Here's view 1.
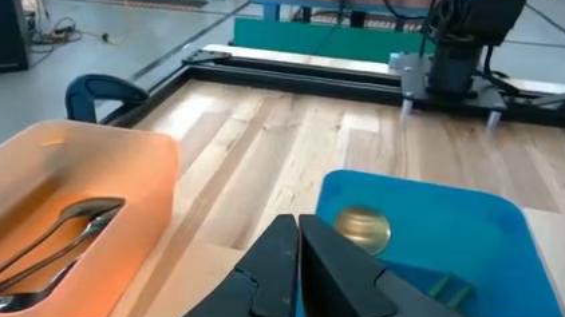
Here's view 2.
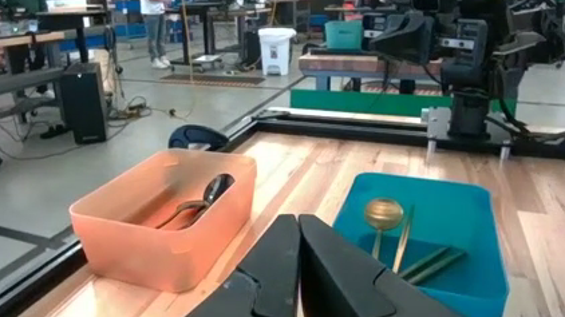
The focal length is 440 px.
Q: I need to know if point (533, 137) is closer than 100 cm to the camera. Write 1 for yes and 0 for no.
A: 1
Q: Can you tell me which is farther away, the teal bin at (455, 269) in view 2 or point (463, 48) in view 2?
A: Point (463, 48) in view 2 is further away.
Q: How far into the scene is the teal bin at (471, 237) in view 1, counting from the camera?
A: The teal bin at (471, 237) in view 1 sits about 30.6 cm away.
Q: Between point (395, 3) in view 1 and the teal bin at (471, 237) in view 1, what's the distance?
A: They're about 140.6 cm apart.
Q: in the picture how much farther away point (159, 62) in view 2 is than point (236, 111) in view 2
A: 141.7 cm.
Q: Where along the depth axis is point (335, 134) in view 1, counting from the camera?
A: 51.5 cm, roughly.
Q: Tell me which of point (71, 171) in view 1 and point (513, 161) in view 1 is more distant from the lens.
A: Probably point (513, 161) in view 1.
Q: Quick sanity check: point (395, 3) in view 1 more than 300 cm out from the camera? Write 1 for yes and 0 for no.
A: 0
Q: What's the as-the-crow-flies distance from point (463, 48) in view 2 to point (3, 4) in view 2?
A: I get 427.6 cm.
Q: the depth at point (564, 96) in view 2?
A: Estimated at 376.6 cm.
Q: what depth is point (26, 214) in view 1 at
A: 33.7 cm.
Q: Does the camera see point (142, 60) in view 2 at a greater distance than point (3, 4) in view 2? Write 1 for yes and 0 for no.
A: 1
